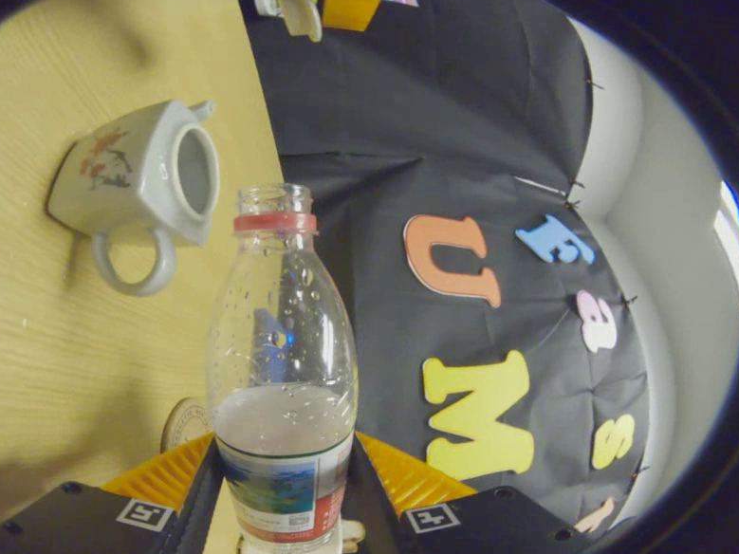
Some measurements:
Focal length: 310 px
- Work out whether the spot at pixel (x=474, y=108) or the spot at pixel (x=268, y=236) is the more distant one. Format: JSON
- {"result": "spot at pixel (x=474, y=108)"}
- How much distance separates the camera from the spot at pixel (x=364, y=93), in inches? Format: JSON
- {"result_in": 33.7}
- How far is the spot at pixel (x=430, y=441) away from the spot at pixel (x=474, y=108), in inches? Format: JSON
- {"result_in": 47.3}
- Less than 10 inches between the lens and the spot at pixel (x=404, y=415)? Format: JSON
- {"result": false}
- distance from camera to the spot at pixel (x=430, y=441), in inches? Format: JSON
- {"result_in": 22.2}
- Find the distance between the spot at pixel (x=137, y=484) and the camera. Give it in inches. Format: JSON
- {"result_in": 2.1}
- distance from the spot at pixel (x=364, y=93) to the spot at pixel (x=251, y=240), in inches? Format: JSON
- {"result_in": 40.3}
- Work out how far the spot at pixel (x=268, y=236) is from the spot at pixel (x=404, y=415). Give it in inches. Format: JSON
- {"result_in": 24.0}
